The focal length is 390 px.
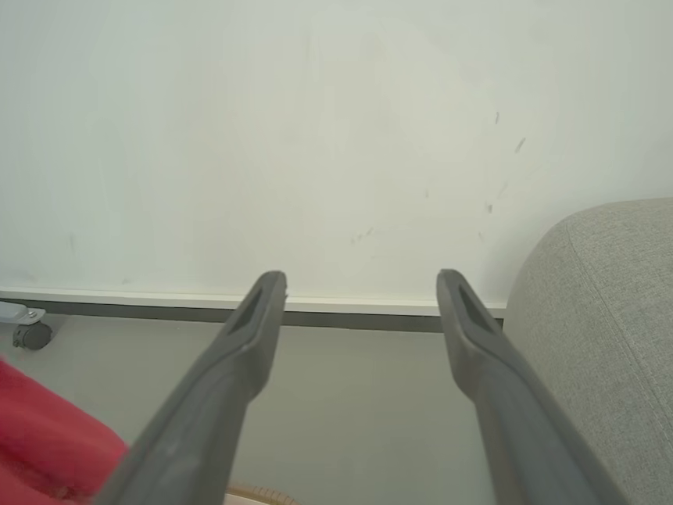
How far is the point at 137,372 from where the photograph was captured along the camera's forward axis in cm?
72.7

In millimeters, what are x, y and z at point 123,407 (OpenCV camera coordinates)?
(-364, 266, 664)

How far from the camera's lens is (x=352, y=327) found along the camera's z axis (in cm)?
71.0

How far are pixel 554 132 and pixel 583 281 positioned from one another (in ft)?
0.801

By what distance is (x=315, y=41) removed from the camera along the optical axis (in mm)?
473

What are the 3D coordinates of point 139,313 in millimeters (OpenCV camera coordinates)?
(-422, 131, 850)

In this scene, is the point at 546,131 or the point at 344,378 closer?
the point at 546,131

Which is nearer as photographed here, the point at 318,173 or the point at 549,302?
the point at 549,302

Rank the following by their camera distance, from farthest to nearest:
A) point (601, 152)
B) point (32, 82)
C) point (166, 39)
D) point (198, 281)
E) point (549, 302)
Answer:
1. point (198, 281)
2. point (32, 82)
3. point (166, 39)
4. point (601, 152)
5. point (549, 302)

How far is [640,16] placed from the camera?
0.370 metres

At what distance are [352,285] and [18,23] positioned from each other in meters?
0.613

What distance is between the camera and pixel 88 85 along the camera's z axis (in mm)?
584

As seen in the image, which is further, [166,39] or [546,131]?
[166,39]

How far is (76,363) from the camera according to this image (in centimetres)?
77.3

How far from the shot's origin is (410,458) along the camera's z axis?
49.3 cm

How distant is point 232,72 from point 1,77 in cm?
38.7

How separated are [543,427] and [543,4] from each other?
1.588ft

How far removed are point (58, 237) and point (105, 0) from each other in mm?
467

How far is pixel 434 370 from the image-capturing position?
1.991 ft

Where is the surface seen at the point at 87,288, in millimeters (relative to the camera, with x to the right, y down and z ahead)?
(-527, 78, 847)

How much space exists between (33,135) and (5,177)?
0.134m

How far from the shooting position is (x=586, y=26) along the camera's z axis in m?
0.389

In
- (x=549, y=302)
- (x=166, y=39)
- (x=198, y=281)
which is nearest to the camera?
(x=549, y=302)
